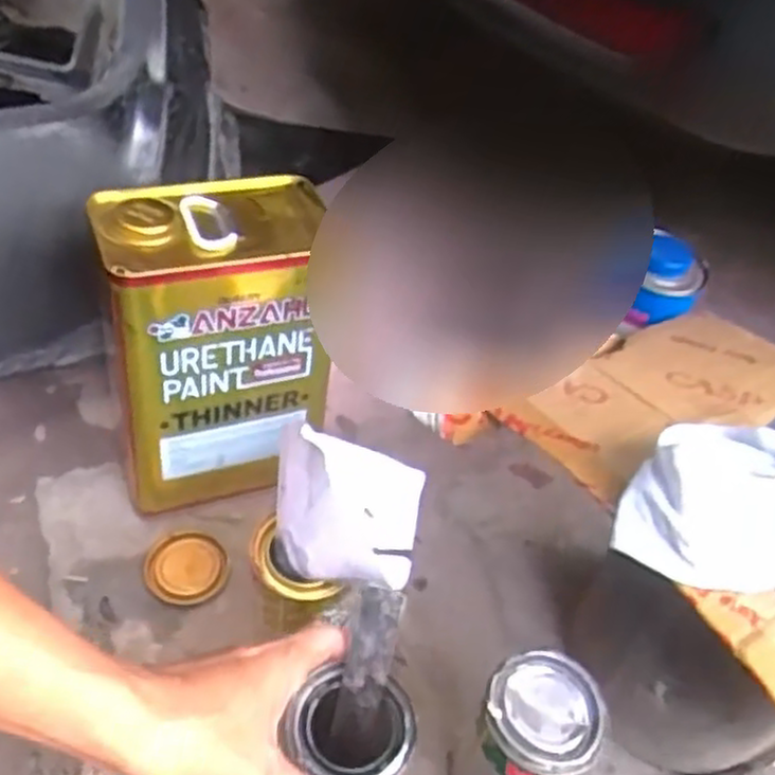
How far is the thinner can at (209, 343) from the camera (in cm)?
65.5
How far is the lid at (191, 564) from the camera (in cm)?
65.5
